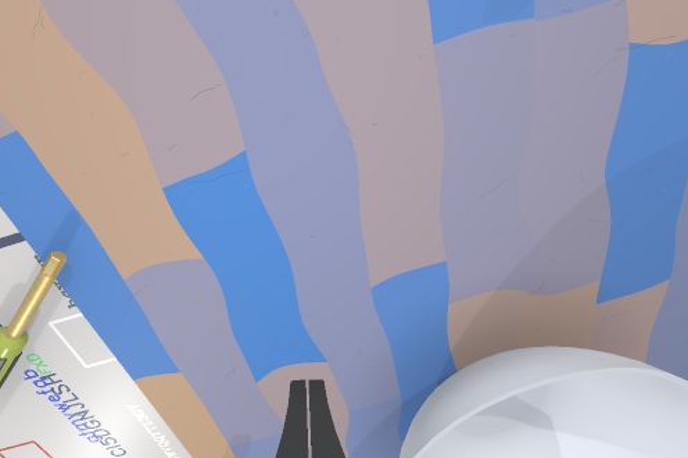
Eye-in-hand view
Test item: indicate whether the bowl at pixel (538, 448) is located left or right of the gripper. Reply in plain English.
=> Relative to the end effector, the bowl at pixel (538, 448) falls on the right.
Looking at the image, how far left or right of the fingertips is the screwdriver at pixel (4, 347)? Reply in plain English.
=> Centering the tool tip on the screwdriver at pixel (4, 347) calls for a sideways translation of 13.4cm left.
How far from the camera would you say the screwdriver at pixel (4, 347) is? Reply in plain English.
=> The z-distance from the camera to the screwdriver at pixel (4, 347) is 15.4cm.
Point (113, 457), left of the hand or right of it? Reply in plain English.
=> From the hand's current position, point (113, 457) is to the left.
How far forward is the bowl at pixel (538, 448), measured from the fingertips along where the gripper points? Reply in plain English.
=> The fingertips would come level with the bowl at pixel (538, 448) after a forward move of 5.2cm.
